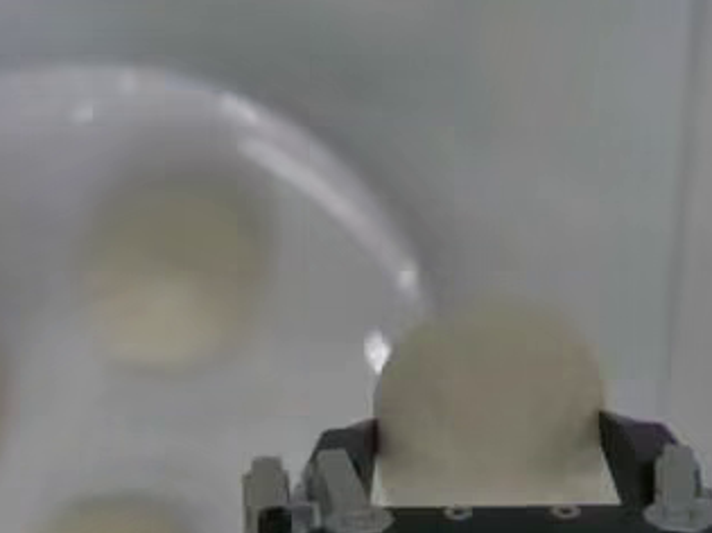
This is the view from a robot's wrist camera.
Estimate the distance from the camera to the point at (297, 134). Give it in centimetres. Roughly is fine.
Answer:
About 35 centimeters
Is it the point at (627, 355) or the point at (62, 123) that's farther from the camera?
Answer:
The point at (627, 355)
Can you tell if the point at (629, 398) is more than 90 centimeters away from the camera? Yes or no?
Answer:
No
From the camera, how far is the point at (591, 19), in centimetres? Roughly is fine.
Answer:
About 42 centimeters
